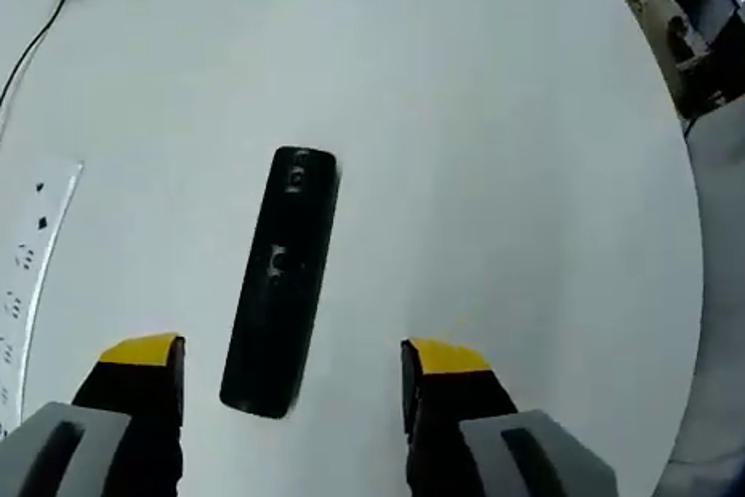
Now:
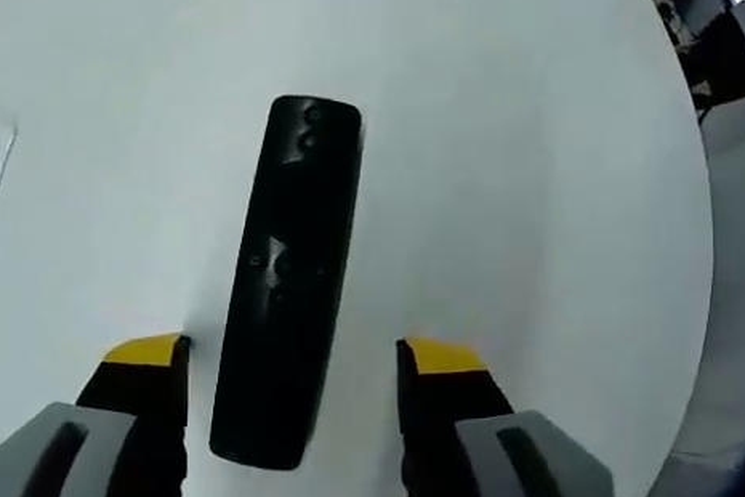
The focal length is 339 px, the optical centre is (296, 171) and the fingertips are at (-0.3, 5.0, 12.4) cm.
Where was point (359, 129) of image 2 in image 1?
[335, 172]
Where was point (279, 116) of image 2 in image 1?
[279, 161]
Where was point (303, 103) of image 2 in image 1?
[296, 152]
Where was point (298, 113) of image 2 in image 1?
[292, 158]
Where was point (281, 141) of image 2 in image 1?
[278, 175]
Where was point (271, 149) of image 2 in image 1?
[271, 181]
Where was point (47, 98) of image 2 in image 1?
[109, 140]
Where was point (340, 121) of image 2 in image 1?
[320, 160]
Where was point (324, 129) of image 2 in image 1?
[309, 171]
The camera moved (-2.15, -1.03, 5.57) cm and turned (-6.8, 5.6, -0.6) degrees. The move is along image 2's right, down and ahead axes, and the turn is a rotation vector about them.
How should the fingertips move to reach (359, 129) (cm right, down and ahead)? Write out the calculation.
Match in image 1: (335, 172)
Lens distortion: small
With the camera's turn undone = (335, 172) rotated by (6.8, -5.6, 0.6) degrees = (302, 132)
Shift in x = 302 - 359 = -57 px
Pixels from centre = 302 - 296 = 6 px
Depth = (focal length * move right - pixels from centre * move ahead) / shift = (339 * (-2.15) - 6 * 5.57) / (-57) = (-728.85 - 33.42) / (-57) = -762.27 / (-57) = 13.4 cm
Right of the camera = (x - centre x) * depth / focal length = (359 - 296) * 13.4 / 339 = 2.5 cm
Down from the camera = (y - centre y) * depth / focal length = (129 - 171) * 13.4 / 339 = -1.7 cm
Offset = (right, down, depth) - fingertips = (2.5, -1.7, 13.4) - (-0.3, 5.0, 12.4) = (2.8, -6.7, 1.0) cm
If I closed now, would that point be between the fingertips? no
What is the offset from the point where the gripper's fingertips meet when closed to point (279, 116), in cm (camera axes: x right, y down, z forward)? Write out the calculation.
Match in image 1: (279, 161)
Lens distortion: small
With the camera's turn undone = (279, 161) rotated by (6.8, -5.6, 0.6) degrees = (245, 120)
Shift in x = 245 - 279 = -34 px
Pixels from centre = 245 - 296 = -51 px
Depth = (focal length * move right - pixels from centre * move ahead) / shift = (339 * (-2.15) - (-51) * 5.57) / (-34) = (-728.85 - (-284.07)) / (-34) = -444.78 / (-34) = 13.1 cm
Right of the camera = (x - centre x) * depth / focal length = (279 - 296) * 13.1 / 339 = -0.7 cm
Down from the camera = (y - centre y) * depth / focal length = (116 - 171) * 13.1 / 339 = -2.1 cm
Offset = (right, down, depth) - fingertips = (-0.7, -2.1, 13.1) - (-0.3, 5.0, 12.4) = (-0.4, -7.1, 0.7) cm
If I closed now, would that point be between the fingertips? no
